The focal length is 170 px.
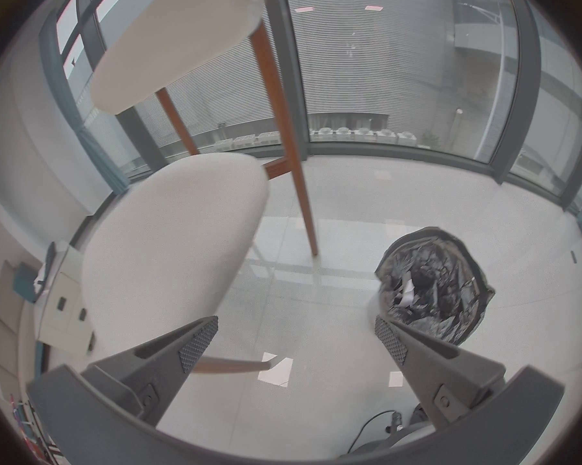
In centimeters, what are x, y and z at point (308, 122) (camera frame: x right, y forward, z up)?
(11.1, 96.4, 71.1)

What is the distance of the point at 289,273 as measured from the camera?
1.946 feet

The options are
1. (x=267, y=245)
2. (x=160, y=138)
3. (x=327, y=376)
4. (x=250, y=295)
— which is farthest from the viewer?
(x=160, y=138)

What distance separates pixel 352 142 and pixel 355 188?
0.420m

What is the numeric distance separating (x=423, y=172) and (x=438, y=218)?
36.0cm

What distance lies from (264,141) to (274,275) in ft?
3.261

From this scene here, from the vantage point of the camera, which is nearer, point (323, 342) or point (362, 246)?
point (323, 342)

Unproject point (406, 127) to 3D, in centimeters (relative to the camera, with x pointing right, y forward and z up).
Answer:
(72.3, 82.1, 66.4)

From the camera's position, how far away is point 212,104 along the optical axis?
922mm

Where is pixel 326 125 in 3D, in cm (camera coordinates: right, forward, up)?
(22.7, 96.5, 69.0)

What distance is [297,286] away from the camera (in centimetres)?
55.9

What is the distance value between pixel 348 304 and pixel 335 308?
4.5 cm

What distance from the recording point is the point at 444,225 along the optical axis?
1.888 feet

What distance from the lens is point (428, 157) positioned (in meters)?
0.837

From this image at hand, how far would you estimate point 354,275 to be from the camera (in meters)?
0.544

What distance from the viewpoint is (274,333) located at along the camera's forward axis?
47.8 centimetres

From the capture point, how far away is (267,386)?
1.253 ft

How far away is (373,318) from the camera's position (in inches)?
17.72

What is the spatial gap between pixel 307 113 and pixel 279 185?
0.517m

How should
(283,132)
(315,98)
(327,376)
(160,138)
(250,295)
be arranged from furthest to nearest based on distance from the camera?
(160,138), (315,98), (250,295), (327,376), (283,132)

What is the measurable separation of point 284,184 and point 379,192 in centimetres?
48.8

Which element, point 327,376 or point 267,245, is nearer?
point 327,376

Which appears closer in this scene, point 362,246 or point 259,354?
point 259,354
